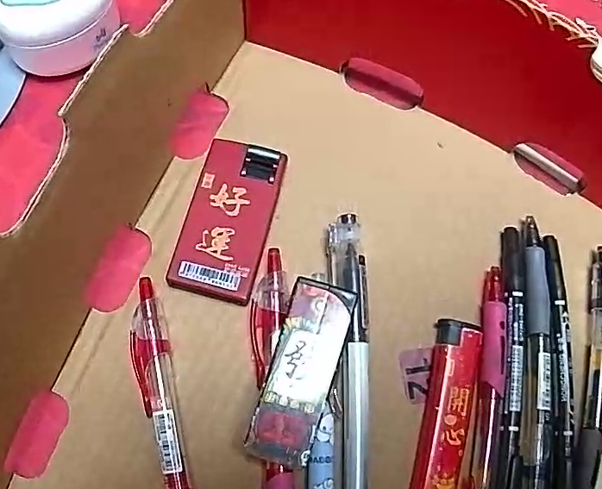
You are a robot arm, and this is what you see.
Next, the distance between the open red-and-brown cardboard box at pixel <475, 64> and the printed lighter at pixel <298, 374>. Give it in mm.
154 millimeters
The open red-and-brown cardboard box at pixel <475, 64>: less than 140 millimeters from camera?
No
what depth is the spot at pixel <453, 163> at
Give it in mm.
251 millimeters
